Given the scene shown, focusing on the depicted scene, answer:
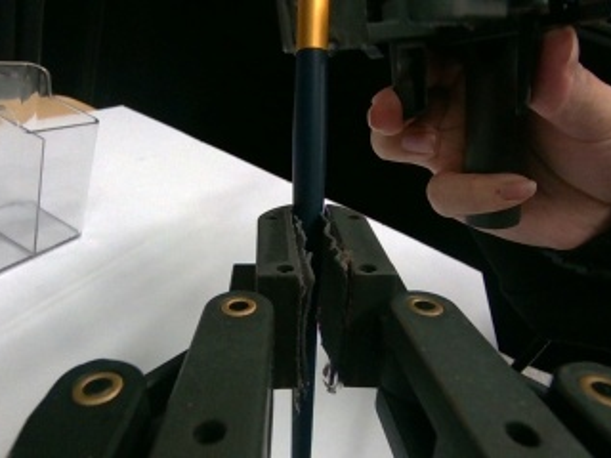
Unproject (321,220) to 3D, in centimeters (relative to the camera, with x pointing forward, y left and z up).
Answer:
(9.4, -0.3, 0.2)

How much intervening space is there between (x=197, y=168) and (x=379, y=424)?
1.054 feet

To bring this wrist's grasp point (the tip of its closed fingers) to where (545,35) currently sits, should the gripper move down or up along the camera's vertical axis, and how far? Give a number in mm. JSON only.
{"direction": "up", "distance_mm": 77}

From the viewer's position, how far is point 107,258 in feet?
0.89

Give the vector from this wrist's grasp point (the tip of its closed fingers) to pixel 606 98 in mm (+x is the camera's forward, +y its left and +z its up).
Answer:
(60, -119, 59)

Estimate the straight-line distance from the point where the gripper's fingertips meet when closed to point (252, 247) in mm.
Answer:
245

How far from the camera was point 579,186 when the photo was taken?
20.4cm

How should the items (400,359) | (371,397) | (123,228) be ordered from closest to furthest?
(400,359) < (371,397) < (123,228)

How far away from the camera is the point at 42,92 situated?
0.25m

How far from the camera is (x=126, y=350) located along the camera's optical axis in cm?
21.6

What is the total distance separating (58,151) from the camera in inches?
8.87

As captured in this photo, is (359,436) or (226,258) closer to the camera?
(359,436)

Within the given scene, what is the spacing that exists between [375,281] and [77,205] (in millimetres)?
252

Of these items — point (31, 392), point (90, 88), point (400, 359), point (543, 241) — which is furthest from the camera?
point (90, 88)

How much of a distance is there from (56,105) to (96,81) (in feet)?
3.89

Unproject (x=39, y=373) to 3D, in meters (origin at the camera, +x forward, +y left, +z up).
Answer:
(0.185, 0.126, -0.069)

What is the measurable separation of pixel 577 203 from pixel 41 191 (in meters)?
0.28

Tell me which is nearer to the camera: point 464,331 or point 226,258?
point 464,331

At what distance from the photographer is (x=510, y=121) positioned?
195 mm

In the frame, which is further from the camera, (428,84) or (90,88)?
(90,88)

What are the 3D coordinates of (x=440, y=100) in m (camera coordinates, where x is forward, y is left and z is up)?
(0.204, -0.064, 0.062)

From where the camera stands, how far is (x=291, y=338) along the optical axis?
0.258ft

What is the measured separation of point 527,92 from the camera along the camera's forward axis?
159mm

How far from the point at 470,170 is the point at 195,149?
37.0cm

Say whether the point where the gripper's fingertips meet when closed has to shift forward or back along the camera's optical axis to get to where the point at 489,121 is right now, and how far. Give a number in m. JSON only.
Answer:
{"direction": "forward", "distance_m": 0.082}

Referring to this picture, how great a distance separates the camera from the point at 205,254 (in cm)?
31.9

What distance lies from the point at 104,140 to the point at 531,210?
402 millimetres
